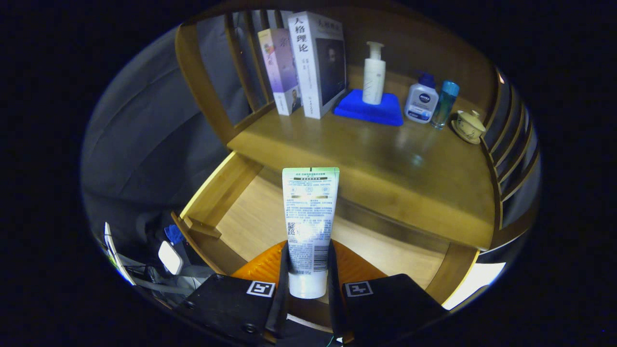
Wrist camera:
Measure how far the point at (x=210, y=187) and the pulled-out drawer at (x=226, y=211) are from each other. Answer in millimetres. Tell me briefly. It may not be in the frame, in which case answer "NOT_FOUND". 90 millimetres
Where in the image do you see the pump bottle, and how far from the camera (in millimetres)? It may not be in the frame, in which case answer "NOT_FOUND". (x=374, y=72), 219 millimetres
